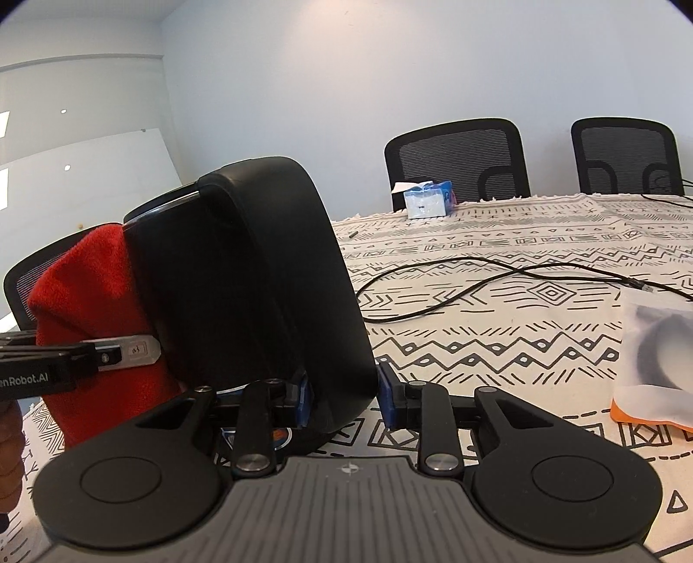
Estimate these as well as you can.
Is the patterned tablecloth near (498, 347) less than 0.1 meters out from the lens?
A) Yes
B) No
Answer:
B
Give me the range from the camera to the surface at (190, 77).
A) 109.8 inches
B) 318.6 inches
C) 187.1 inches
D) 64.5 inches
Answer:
D
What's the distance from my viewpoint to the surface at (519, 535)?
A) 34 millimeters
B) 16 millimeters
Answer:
A
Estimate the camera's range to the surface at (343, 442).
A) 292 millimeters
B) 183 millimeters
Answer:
B
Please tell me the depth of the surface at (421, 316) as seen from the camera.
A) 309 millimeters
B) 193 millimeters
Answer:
A
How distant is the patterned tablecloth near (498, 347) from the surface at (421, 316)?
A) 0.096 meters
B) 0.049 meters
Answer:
A
